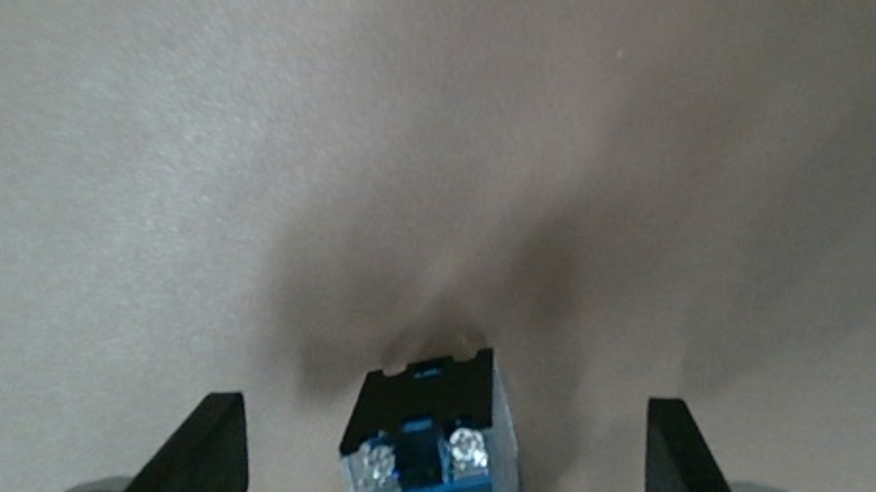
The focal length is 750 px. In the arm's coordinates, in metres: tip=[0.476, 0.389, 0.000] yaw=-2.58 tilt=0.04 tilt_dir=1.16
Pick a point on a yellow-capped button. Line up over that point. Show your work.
Yellow-capped button: pixel (431, 487)
Going straight down, the gripper lands at: (453, 423)
Error right in the image ≈ -0.002 m
Error up in the image ≈ 0.000 m
Image right, in the arm's axes = (cos(yaw), sin(yaw)) = (cos(-2.58), sin(-2.58)) = (-0.846, -0.533)
Image up, in the arm's axes = (-sin(yaw), cos(yaw)) = (0.533, -0.846)
Move = error right · image right + error up · image up = -0.002 · (-0.846, -0.533) + 0.000 · (0.533, -0.846) = (0.002, 0.001) m
Target = tip + move = (0.476, 0.389) + (0.002, 0.001) = (0.478, 0.390) m
Length of the move = √(0.002² + 0.001²) = 0.002 m
Lined up before moving (within 0.02 m)? 0.002 < 0.02, so yes
